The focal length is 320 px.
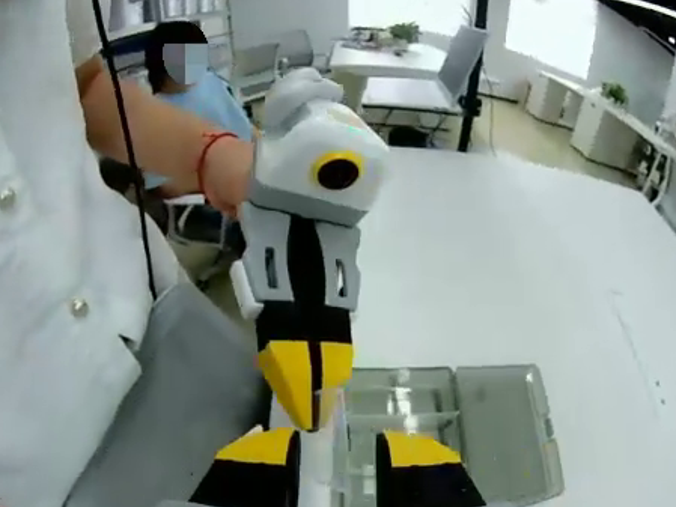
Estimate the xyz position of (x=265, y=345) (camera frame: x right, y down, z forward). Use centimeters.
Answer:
(-3.6, 4.5, 15.1)

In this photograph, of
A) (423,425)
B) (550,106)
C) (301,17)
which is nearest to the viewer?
(423,425)

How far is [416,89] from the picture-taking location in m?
0.882

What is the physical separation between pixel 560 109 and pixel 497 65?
115.1cm

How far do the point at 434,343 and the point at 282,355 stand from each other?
283 millimetres

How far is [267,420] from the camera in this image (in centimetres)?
32.7

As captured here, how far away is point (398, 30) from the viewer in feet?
8.513

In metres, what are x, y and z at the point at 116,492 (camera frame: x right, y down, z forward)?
(-0.176, 0.179, 0.148)

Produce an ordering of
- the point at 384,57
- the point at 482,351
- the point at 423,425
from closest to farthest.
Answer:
the point at 423,425, the point at 482,351, the point at 384,57

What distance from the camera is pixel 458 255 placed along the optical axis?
497 millimetres

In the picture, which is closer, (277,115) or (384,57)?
(277,115)

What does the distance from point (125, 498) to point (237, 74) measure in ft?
9.240

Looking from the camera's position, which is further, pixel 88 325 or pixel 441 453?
pixel 88 325

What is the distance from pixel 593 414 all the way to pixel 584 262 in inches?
12.66

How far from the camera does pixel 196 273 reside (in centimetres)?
141.7

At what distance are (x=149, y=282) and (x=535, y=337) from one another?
470 mm

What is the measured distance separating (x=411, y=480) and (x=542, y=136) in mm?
4285

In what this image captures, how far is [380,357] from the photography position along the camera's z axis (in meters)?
0.367

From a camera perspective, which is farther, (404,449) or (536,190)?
(536,190)

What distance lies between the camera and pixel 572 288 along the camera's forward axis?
1.450 feet

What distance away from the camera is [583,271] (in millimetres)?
470

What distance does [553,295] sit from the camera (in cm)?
43.1

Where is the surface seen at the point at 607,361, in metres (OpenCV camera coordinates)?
(0.411, 0.149, 0.332)
